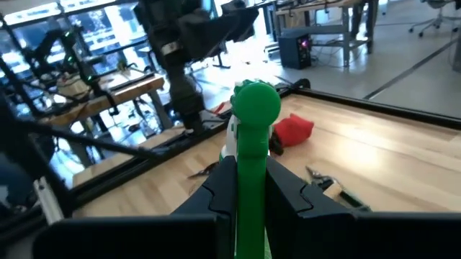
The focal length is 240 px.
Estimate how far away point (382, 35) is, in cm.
412.5
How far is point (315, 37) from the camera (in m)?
3.66
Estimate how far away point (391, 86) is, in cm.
246.7
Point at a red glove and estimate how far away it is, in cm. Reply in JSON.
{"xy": [293, 128], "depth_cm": 54.5}
